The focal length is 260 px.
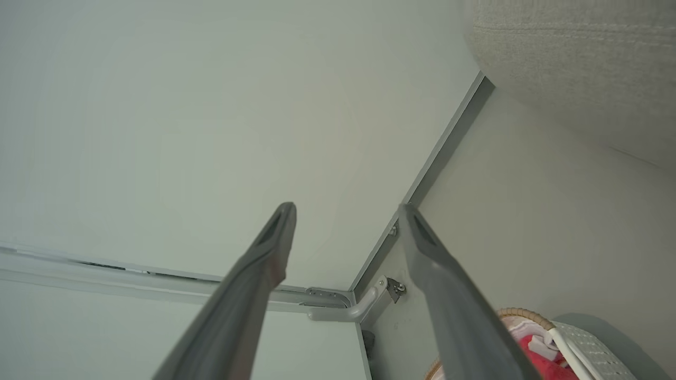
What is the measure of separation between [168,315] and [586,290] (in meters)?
0.875

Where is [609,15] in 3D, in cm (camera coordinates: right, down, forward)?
(16.9, -10.9, 14.9)

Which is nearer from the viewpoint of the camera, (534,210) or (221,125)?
(534,210)

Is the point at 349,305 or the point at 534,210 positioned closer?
the point at 534,210

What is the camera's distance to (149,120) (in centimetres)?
54.4

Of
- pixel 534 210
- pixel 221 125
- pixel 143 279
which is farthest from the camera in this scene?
pixel 143 279

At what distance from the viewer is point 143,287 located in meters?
0.683

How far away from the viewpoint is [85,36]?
44.5 centimetres

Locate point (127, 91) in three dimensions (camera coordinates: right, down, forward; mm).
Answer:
(-426, -200, 506)

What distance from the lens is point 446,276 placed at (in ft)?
0.239

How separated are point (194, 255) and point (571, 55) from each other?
88.9 cm

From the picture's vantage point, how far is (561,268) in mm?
419

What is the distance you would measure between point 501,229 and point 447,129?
27.7 cm

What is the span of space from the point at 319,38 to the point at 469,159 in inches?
18.39

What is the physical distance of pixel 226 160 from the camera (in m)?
0.626

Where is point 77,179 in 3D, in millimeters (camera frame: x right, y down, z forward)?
(-615, -24, 585)

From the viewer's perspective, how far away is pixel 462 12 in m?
0.312

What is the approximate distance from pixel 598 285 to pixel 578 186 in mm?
159

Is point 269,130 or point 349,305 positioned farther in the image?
point 349,305

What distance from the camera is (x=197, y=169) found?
2.046 ft

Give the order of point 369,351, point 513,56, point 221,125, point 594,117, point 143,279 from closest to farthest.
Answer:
point 594,117 → point 513,56 → point 221,125 → point 143,279 → point 369,351

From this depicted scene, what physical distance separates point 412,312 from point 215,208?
2.028 feet

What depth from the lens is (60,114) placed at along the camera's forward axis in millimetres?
505
